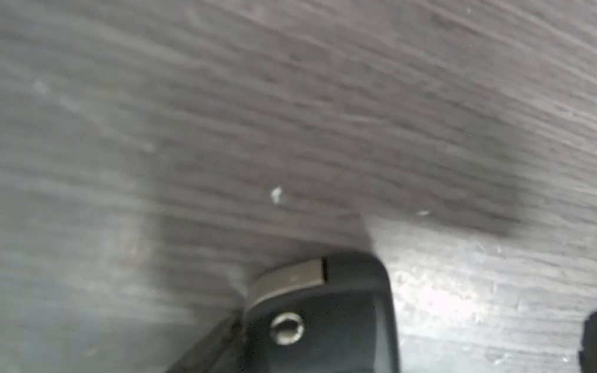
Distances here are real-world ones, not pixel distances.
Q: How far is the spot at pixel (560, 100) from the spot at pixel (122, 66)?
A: Roughly 99 mm
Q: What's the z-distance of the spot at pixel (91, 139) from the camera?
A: Roughly 90 mm
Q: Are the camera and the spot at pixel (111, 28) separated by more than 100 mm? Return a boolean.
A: False
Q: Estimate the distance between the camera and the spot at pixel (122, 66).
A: Roughly 85 mm
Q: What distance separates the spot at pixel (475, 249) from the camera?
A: Roughly 102 mm
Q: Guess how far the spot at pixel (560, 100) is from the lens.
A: Roughly 88 mm
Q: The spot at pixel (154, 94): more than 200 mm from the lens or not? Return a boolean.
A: False
